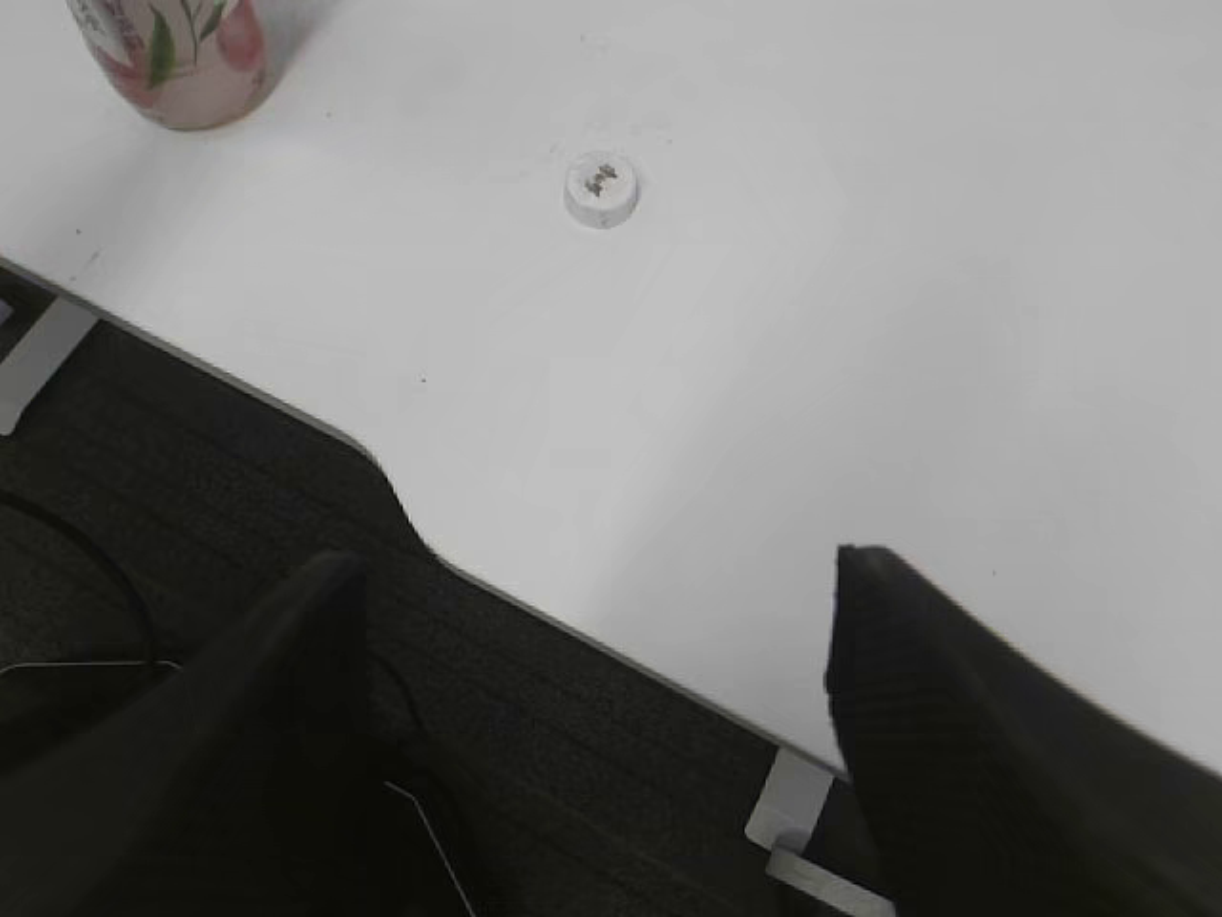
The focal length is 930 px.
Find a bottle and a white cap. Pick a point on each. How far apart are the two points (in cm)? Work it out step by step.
Bottle: pixel (184, 58), depth ~ 35.9 cm
White cap: pixel (600, 186), depth ~ 38.0 cm
Gap across the image ~ 16.3 cm
Depth gap = 38.0 - 35.9 = 2.1 cm
Total distance = sqrt(gap across the image**2 + depth gap**2) = sqrt(16.3**2 + 2.1**2) = 16.4 cm
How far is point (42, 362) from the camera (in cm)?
116.0
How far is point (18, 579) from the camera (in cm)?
108.6
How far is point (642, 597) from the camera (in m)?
0.330
